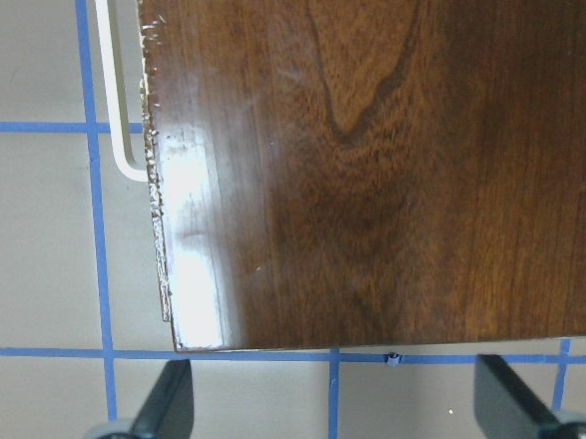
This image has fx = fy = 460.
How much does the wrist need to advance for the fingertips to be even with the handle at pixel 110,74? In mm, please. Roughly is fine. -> The fingertips would come level with the handle at pixel 110,74 after a forward move of 140 mm.
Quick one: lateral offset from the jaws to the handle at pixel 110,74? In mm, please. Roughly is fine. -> Centering the tool tip on the handle at pixel 110,74 calls for a sideways translation of 127 mm left.
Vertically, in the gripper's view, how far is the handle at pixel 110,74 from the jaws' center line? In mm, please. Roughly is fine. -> In the tool frame, the handle at pixel 110,74's up/down displacement from the approach line is 121 mm up.
